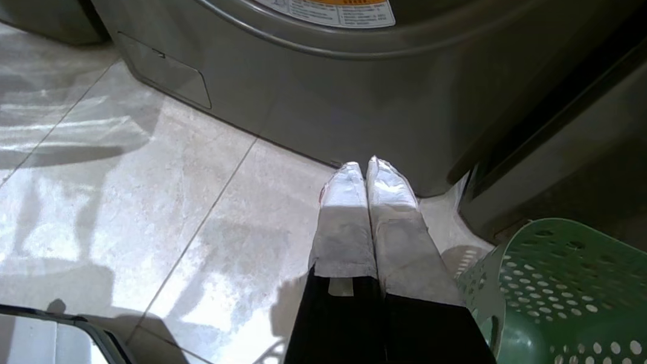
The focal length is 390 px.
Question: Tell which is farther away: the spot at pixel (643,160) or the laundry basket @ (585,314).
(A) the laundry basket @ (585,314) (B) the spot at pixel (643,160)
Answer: A

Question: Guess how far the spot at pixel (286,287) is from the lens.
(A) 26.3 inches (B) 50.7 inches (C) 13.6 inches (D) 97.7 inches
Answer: A

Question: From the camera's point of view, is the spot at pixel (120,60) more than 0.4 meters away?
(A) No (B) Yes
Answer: B

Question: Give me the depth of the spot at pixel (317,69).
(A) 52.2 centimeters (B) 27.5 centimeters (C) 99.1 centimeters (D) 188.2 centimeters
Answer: A

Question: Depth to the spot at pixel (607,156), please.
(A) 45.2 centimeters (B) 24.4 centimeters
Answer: A

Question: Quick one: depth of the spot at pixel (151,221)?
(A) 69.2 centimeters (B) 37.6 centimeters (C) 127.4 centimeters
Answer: A

